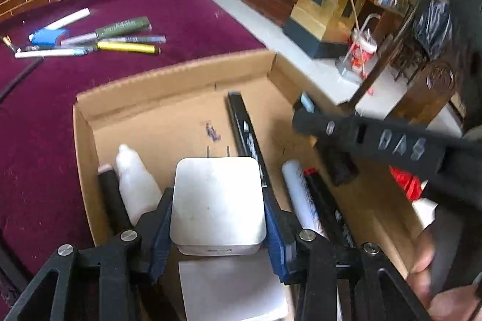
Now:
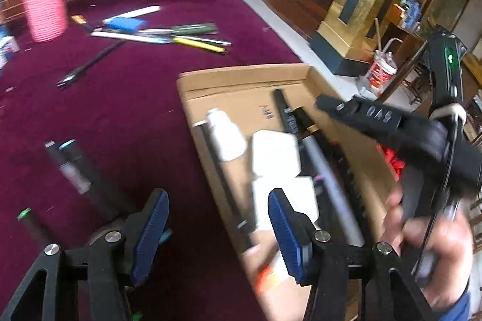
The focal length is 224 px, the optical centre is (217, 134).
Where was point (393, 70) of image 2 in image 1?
[373, 48]
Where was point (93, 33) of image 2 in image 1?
[16, 54]
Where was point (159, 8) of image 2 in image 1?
[89, 11]
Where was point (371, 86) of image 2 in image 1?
[353, 66]
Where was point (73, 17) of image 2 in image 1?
[3, 39]
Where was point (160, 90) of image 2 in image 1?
[70, 119]
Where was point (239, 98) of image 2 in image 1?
[172, 114]
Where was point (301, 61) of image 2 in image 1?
[266, 48]
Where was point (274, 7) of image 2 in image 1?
out of view
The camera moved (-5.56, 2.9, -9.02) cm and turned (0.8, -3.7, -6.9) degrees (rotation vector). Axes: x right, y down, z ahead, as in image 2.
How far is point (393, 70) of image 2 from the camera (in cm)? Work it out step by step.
In image 1: (373, 48)
Lens distortion: too large to triangulate
Estimated depth ≈ 161.6 cm
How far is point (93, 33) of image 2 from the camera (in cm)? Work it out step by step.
In image 1: (16, 54)
Lens distortion: too large to triangulate
Estimated depth ≈ 33.9 cm
